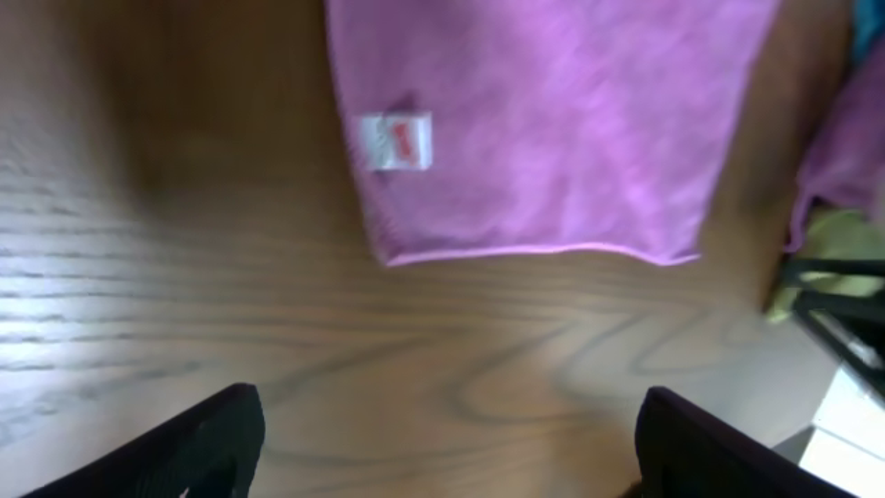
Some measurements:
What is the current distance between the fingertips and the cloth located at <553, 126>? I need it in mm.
170 mm

